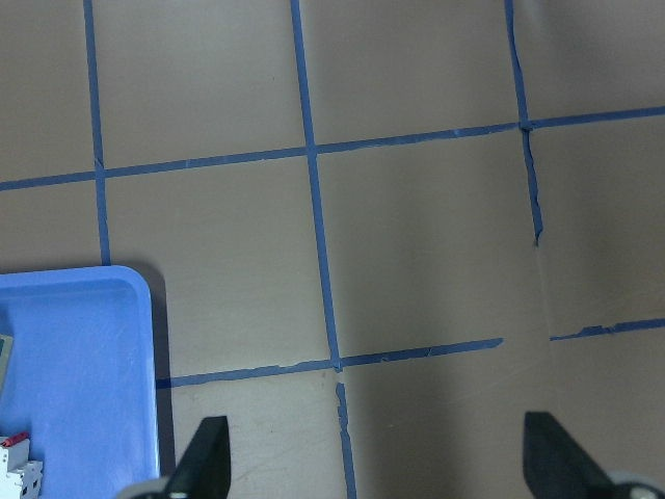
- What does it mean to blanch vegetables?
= Boil them briefly, then cool them quickly
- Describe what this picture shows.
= A tan surface is marked into a grid with strips of tape, with part of a shallow tray holding a couple of small items at the lower left and dark gripper fingers at the bottom edge.
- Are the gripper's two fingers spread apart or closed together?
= Spread apart
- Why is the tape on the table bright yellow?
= The tape on the table is actually blue, not yellow.
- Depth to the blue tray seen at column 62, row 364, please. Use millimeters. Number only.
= 525
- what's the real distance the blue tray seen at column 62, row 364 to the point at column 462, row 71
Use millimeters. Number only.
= 555
